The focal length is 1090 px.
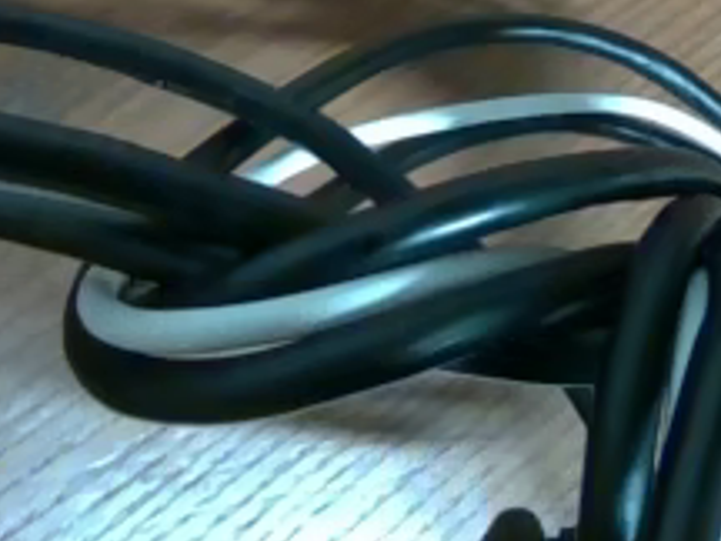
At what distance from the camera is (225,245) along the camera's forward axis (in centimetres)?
10.0

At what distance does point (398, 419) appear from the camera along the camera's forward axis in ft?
0.623

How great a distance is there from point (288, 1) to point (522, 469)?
0.092 m

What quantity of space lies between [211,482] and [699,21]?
127 mm

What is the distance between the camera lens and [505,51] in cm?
19.4

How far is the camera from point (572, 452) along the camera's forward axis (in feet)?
0.673

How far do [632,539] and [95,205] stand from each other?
54mm

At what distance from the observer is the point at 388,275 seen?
95mm

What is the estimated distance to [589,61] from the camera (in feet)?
0.660

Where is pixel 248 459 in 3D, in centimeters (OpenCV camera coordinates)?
(-1.6, 2.9, 18.0)

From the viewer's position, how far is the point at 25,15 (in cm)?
15.8

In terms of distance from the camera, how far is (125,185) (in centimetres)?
9.9

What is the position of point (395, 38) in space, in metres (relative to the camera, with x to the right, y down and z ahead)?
(0.006, -0.039, 0.183)

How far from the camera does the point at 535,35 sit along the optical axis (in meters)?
0.190

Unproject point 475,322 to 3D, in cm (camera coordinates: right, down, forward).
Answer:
(1.0, 0.4, 9.2)

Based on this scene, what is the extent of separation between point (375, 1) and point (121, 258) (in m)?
0.095
